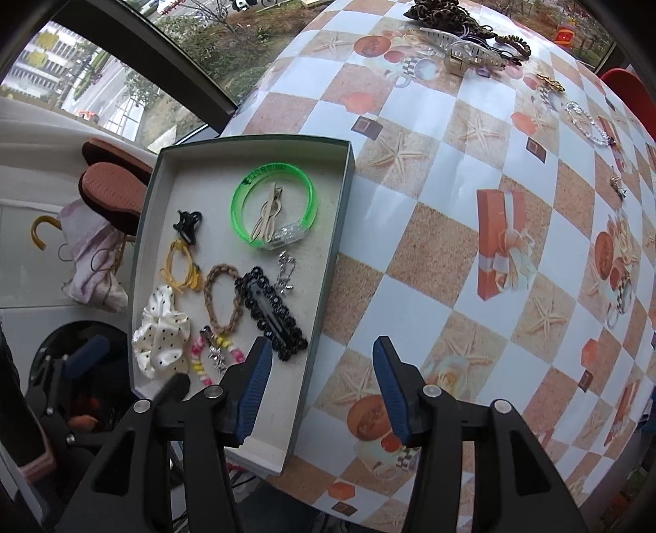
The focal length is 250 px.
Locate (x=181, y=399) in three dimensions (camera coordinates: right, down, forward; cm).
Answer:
(-9.2, 7.8, 13.3)

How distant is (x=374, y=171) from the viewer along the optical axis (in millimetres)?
198

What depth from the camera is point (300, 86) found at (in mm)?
213

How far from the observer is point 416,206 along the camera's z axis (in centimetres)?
19.0

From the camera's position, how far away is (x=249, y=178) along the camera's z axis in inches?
8.15

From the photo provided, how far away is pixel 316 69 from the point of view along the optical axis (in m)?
0.21

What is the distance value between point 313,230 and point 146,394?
0.28 meters

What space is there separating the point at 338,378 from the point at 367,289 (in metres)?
0.08

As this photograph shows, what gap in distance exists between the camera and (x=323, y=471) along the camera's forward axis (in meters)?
0.20

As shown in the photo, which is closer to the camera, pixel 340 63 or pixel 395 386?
pixel 395 386

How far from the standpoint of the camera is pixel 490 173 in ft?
0.57

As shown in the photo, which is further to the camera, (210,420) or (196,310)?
(196,310)

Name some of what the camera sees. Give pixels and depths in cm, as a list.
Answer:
- table (431, 172): 18.7 cm
- shallow tray (328, 263): 17.0 cm

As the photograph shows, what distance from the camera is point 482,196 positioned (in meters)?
0.18

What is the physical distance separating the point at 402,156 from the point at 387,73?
11.0 centimetres

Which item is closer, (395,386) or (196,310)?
(395,386)

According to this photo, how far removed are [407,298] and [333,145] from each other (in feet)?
0.44

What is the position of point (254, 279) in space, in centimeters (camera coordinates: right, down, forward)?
(-5.8, -0.1, 21.2)
